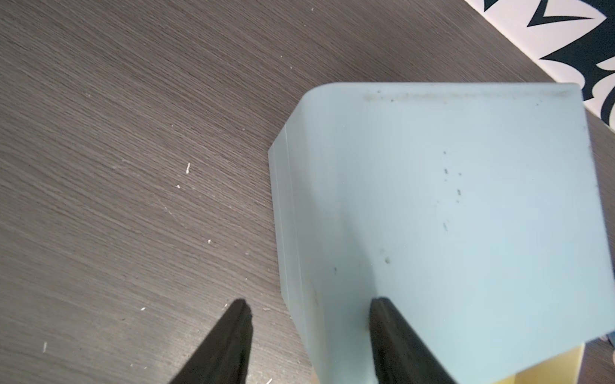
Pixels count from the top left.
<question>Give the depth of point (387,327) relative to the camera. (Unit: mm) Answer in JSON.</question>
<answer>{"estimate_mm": 81}</answer>
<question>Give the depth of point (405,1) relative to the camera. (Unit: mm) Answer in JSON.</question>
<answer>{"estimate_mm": 317}</answer>
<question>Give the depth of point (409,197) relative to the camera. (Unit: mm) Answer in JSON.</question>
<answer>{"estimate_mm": 105}</answer>
